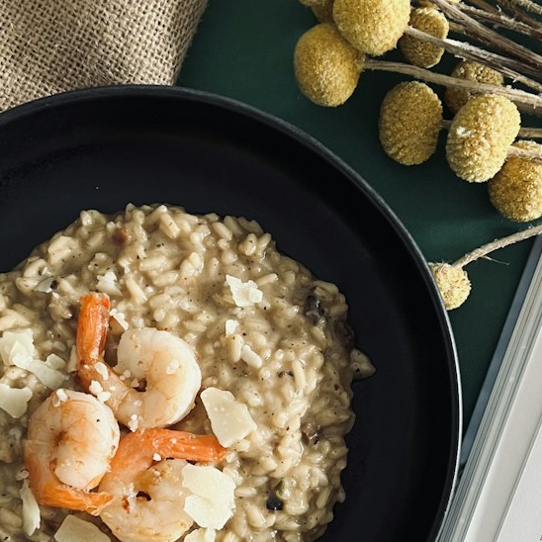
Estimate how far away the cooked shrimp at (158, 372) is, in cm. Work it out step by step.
Edge pixels: (151, 327), (151, 428)
True size ≈ 3.5 cm
Size in the image = 428 - 327 = 101 px
Focal length ≈ 1680 px
Depth = focal length * true size / size in the image = 1680 * 3.5 / 101 = 58.2 cm
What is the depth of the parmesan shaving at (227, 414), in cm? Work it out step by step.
Edge pixels: (209, 387), (236, 444)
True size ≈ 2.2 cm
Size in the image = sqrt((236 - 209)^2 + (444 - 387)^2) = 63 px
Depth = focal length * true size / size in the image = 1680 * 2.2 / 63 = 58.7 cm
